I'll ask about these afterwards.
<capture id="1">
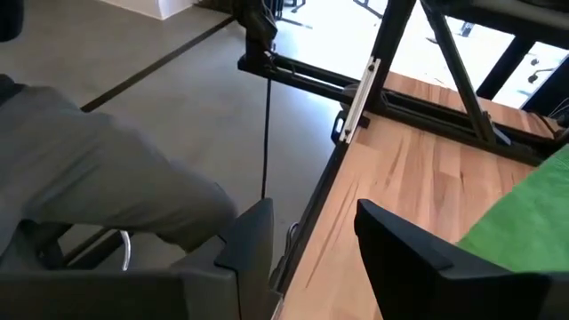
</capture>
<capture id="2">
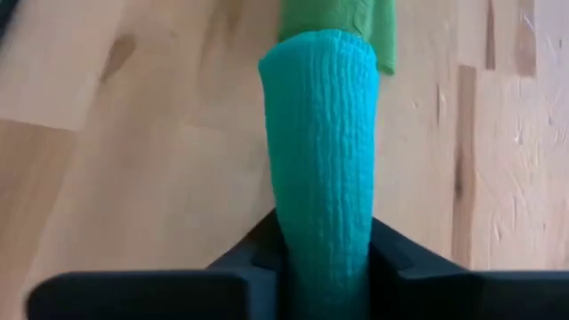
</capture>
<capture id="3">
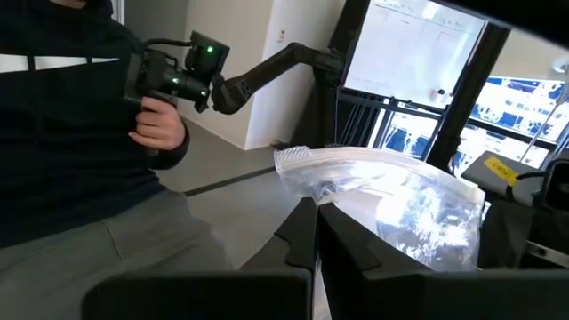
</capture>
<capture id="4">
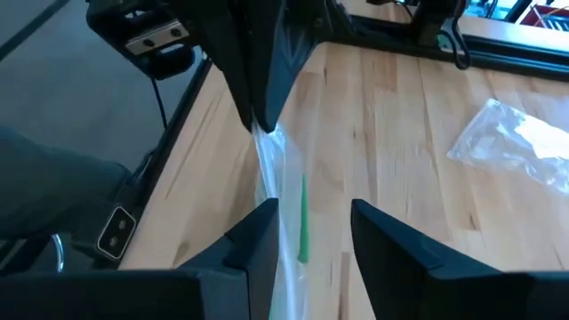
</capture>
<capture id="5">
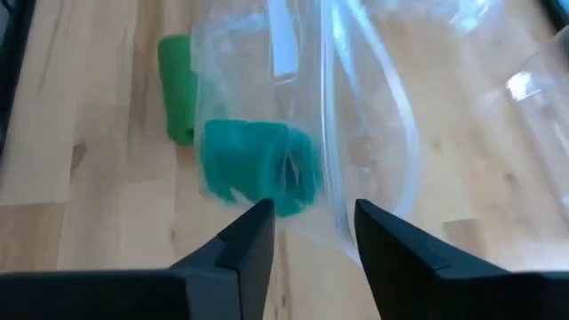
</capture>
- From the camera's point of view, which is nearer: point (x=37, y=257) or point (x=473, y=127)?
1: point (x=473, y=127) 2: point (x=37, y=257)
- 2
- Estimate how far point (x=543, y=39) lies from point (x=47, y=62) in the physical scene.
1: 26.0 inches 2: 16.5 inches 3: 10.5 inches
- 1
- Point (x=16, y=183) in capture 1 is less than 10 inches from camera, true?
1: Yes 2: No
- 2
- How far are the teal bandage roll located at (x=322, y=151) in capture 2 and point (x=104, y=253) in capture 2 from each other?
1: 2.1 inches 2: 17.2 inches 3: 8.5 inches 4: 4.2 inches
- 4
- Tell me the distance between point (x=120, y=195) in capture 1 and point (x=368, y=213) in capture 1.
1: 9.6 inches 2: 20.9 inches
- 2
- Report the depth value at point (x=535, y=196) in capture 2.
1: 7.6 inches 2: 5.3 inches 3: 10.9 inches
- 2
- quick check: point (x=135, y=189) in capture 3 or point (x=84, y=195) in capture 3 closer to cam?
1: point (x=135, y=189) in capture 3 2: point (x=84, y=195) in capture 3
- 2
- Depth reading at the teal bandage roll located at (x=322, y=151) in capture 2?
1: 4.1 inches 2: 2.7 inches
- 2
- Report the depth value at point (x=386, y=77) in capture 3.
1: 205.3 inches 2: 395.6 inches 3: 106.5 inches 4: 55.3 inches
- 3
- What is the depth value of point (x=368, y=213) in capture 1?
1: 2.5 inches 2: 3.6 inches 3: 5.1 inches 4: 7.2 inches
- 2
